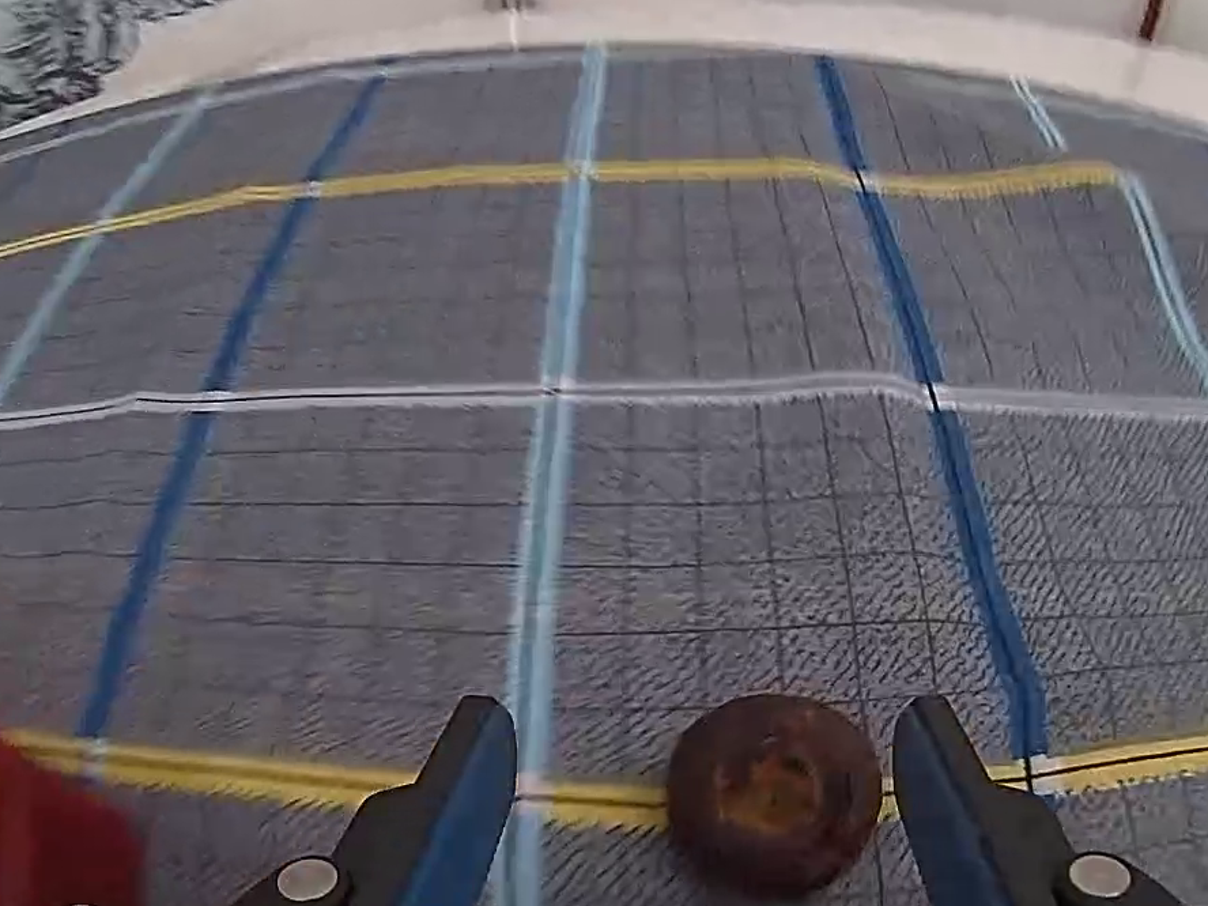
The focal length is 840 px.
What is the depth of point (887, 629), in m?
0.18
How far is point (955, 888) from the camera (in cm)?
8.3
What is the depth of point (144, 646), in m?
0.16
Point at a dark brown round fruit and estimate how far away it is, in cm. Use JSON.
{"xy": [770, 781], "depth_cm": 13.5}
